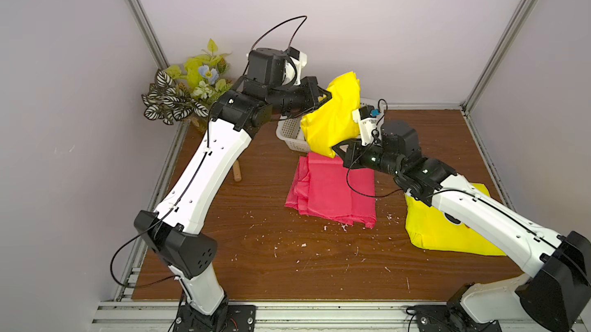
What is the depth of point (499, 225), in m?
0.462
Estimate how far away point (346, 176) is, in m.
0.659
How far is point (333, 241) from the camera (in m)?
0.882
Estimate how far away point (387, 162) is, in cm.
62.7
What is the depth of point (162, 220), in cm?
43.9
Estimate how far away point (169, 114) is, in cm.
90.8
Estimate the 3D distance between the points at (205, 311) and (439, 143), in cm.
93.8
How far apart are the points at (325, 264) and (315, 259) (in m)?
0.031
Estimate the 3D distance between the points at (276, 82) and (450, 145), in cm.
82.5
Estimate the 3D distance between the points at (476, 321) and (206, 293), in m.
0.559
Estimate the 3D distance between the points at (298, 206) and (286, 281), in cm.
21.5
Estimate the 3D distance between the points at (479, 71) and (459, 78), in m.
0.073
